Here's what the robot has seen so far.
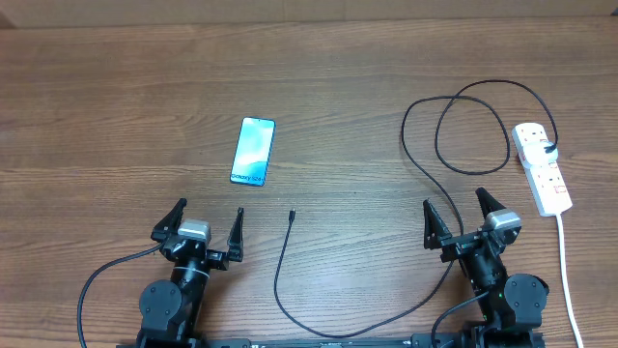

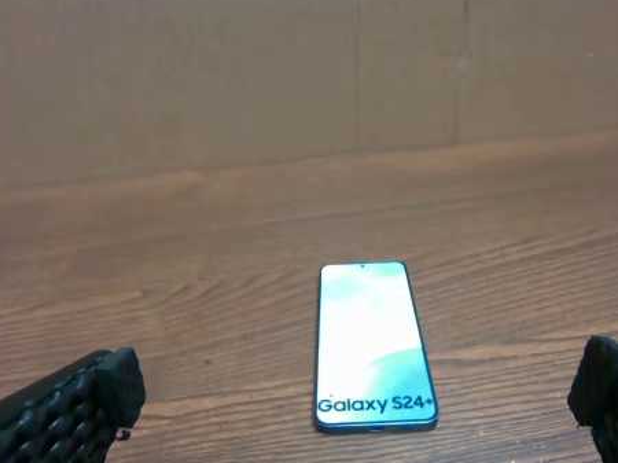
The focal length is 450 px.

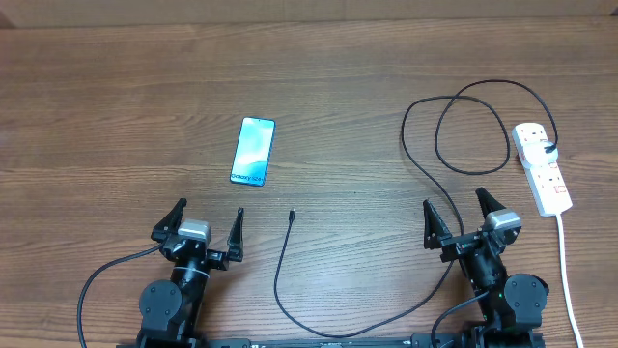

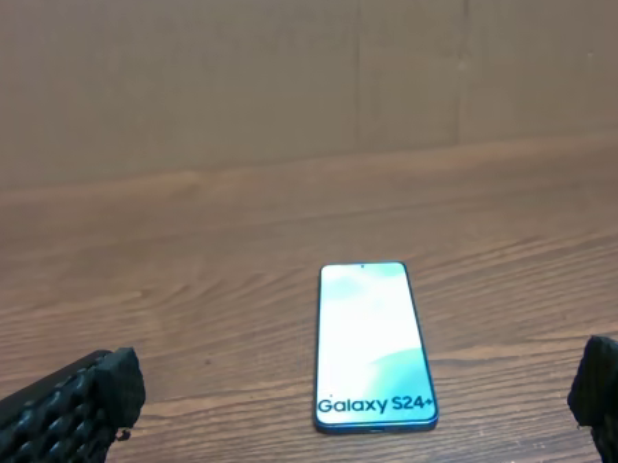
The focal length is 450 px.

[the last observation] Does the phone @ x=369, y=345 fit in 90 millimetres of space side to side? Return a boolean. True
